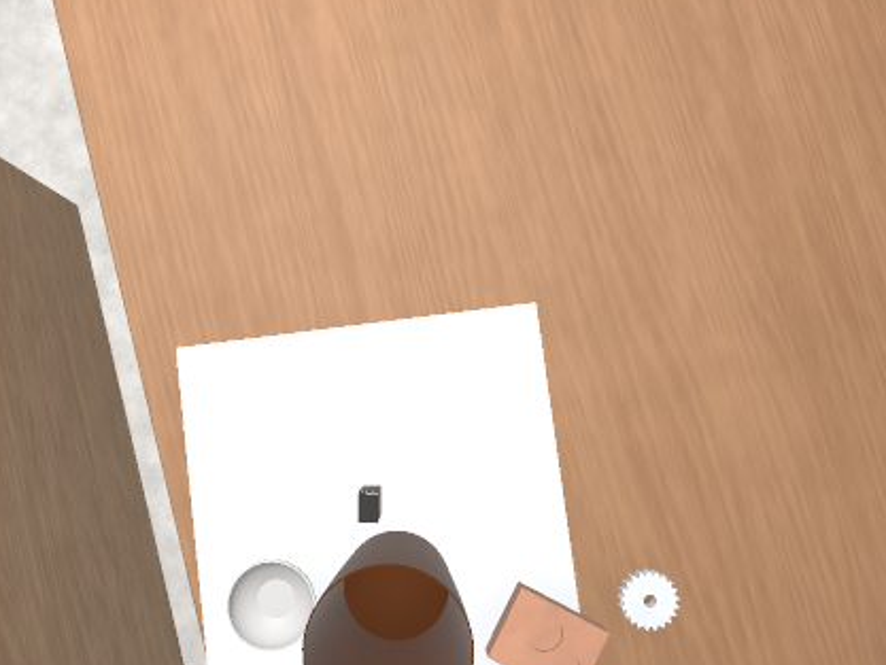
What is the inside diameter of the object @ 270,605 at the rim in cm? 8
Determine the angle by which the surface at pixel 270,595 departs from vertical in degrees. 89
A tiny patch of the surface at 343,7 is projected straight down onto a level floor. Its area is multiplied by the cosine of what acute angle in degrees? 0
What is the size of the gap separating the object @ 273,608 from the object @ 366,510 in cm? 8
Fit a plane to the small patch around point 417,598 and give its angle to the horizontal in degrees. 0
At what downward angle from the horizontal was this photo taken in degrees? 83
